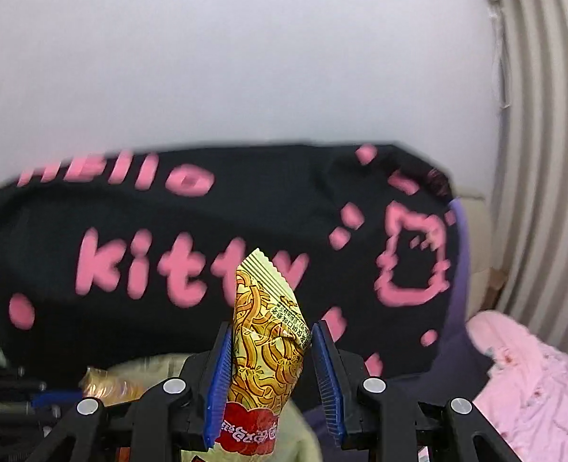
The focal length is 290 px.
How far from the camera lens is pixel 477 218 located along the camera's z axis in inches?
38.42

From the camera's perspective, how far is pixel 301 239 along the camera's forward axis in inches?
15.32

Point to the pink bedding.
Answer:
[558,414]

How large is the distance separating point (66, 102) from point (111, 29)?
0.122 m

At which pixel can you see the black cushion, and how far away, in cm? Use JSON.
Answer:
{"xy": [187, 233], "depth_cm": 32.3}

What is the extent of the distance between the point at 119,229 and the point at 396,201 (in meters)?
0.521

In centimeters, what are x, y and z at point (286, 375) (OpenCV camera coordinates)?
(0.1, 5.6, 10.4)

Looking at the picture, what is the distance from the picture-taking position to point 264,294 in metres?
0.117

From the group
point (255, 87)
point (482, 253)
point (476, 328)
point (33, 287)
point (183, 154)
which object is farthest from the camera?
point (482, 253)

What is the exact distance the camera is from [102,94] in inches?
12.40

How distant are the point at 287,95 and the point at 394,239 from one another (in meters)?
0.333

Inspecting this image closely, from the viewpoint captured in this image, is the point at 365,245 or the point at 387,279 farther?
the point at 387,279

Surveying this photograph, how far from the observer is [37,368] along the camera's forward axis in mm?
225

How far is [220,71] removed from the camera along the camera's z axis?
0.404 m

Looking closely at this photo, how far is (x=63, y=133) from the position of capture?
0.297m

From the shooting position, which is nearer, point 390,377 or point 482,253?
point 390,377

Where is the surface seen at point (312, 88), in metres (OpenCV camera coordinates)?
(0.055, -0.271, 0.510)

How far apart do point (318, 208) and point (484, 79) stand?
1298mm

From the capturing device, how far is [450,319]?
723 mm
